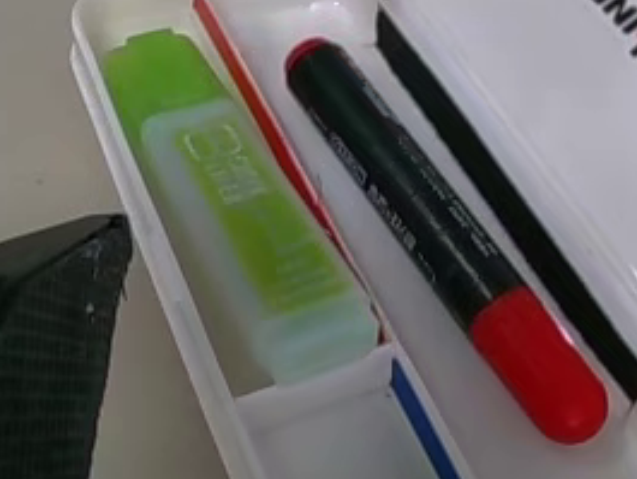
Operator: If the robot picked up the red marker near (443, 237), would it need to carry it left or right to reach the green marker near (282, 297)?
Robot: left
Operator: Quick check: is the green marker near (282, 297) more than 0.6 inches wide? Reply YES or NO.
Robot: YES
